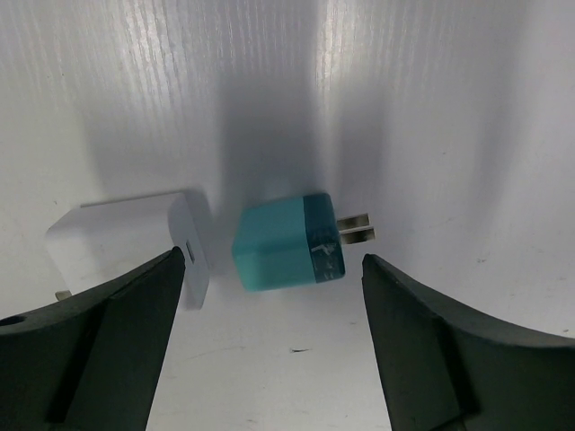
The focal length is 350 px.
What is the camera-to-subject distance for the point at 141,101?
0.149 m

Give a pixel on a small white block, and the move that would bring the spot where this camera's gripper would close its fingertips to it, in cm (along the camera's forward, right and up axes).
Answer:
(126,247), offset (0.1, -6.3, 0.5)

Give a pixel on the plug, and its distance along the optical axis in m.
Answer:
(287,241), 0.142 m

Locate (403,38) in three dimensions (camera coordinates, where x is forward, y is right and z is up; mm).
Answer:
(140, 47, 72)

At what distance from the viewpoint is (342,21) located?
0.137 meters

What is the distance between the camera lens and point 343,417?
0.829ft

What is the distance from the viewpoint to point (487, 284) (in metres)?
0.199

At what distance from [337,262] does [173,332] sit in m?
0.121

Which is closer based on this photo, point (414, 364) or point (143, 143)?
point (414, 364)

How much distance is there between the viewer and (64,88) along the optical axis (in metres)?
0.146

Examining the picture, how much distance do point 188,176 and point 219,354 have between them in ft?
0.390

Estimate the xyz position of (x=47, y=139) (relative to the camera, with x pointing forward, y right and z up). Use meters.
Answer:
(0.156, -0.107, 0.035)

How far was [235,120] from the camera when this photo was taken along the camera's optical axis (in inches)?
6.04

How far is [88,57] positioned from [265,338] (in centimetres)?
17.2

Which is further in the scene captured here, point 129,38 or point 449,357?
point 129,38

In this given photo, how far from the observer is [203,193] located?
6.66 inches

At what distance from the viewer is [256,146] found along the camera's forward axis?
0.159 m

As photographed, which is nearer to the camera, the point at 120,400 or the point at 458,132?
the point at 120,400

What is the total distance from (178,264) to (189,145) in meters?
0.054
